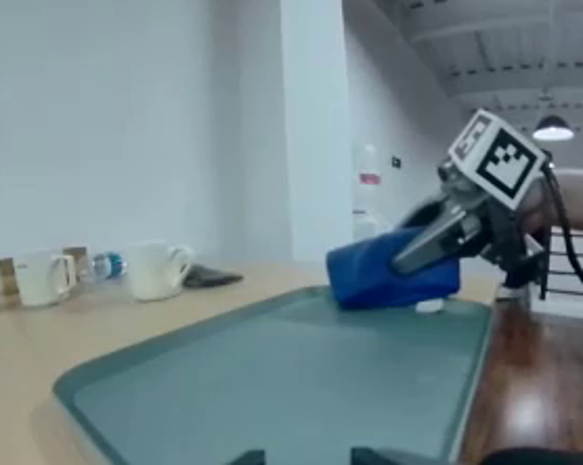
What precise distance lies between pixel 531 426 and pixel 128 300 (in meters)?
1.469

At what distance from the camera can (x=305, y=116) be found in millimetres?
1291

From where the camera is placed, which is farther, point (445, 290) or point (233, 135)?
point (233, 135)

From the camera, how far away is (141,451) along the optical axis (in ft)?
0.417

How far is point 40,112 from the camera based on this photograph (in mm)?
771

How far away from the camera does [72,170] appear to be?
33.27 inches

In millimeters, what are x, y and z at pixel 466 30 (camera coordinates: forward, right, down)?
(2566, 1580, -1938)

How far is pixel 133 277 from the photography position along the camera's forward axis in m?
0.458

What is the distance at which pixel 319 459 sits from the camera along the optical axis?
125 millimetres

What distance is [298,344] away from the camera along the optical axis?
262mm

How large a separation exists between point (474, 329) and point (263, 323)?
215 millimetres

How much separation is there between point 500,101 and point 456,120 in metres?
0.872

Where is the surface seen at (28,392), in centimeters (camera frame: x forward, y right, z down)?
(17.6, -20.2, 11.2)

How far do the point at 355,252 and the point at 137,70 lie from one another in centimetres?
105.9

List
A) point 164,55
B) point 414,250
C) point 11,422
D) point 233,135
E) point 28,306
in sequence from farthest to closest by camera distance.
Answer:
point 233,135, point 164,55, point 28,306, point 414,250, point 11,422

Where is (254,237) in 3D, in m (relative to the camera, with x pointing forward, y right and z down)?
(1.318, -0.153, 0.019)

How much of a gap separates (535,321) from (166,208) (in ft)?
8.925

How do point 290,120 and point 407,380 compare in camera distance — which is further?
point 290,120

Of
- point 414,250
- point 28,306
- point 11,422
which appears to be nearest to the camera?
point 11,422

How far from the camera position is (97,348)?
0.267 metres

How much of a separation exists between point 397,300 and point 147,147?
994mm

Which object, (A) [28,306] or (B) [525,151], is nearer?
(B) [525,151]

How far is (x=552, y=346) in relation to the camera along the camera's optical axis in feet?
5.312
